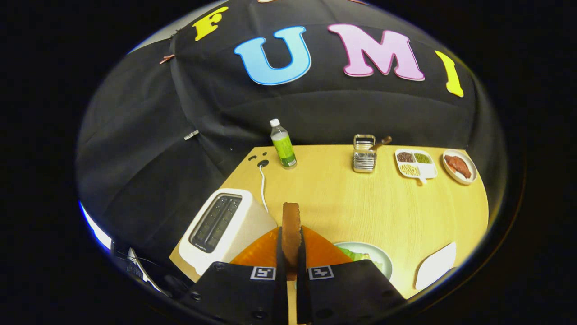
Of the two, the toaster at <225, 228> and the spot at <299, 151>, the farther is the spot at <299, 151>.
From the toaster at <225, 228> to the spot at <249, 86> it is 672 mm.
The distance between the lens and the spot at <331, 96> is 527 mm.
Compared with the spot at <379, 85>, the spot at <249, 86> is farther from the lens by 157 mm.
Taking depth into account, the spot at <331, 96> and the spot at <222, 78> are 555 mm apart.
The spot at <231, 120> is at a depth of 753 mm.
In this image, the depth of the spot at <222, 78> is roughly 556 mm.
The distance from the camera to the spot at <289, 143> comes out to 530 mm.
